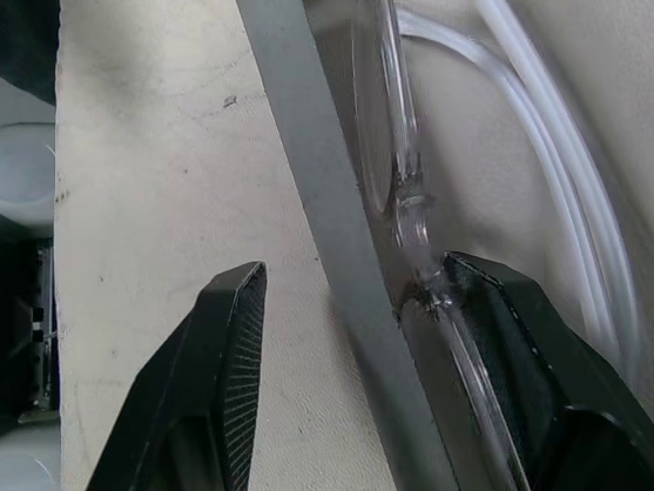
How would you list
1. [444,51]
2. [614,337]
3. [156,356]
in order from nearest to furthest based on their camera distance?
[156,356], [614,337], [444,51]

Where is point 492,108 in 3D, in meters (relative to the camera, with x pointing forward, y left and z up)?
(0.115, -0.040, 0.033)

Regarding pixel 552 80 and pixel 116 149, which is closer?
pixel 552 80

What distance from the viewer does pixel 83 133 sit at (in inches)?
6.04

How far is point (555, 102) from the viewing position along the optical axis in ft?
0.335

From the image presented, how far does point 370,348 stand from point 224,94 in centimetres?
8.3

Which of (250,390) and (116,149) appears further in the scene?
(116,149)

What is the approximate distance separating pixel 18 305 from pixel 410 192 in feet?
1.119

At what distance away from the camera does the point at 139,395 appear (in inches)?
2.50

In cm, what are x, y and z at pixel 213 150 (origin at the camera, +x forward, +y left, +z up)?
(13.3, 3.3, 2.7)

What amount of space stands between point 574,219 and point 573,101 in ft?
0.084

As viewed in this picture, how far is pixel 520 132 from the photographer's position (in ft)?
0.368

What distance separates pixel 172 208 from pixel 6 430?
27.7 cm

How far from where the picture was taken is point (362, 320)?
3.72 inches

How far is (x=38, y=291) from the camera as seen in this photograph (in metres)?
0.357

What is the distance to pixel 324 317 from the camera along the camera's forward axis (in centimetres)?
10.6

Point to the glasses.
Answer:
(383, 141)

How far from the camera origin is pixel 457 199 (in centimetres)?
11.4
